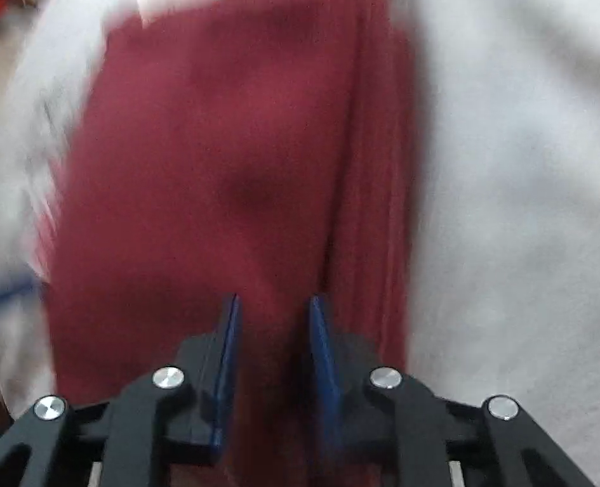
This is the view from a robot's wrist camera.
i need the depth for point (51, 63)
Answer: About 51 cm from the camera.
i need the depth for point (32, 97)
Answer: About 54 cm from the camera.
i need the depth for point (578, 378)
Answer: About 13 cm from the camera.
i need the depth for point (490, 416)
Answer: About 7 cm from the camera.
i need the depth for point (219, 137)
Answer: About 18 cm from the camera.
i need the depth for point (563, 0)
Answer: About 14 cm from the camera.
